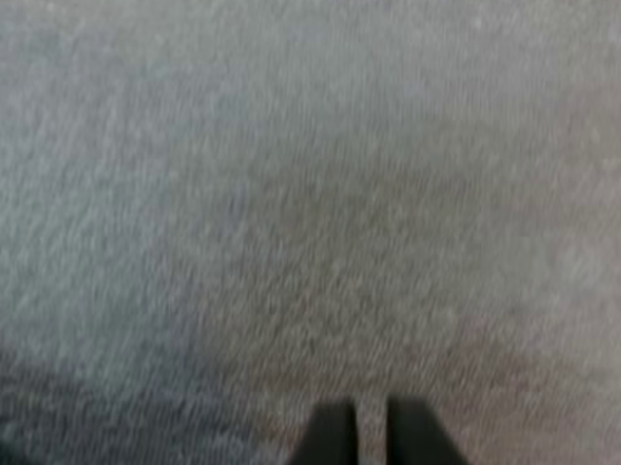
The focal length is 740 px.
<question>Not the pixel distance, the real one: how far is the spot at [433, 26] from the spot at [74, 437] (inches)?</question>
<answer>approximately 9.7 in</answer>
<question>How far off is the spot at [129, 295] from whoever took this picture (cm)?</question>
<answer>approximately 31.4 cm</answer>
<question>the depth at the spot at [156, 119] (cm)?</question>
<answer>approximately 33.7 cm</answer>
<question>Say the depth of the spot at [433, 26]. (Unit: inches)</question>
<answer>approximately 14.3 in</answer>
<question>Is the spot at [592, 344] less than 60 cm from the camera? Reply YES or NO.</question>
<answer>YES</answer>
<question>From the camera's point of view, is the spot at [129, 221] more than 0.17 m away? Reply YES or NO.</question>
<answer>YES</answer>
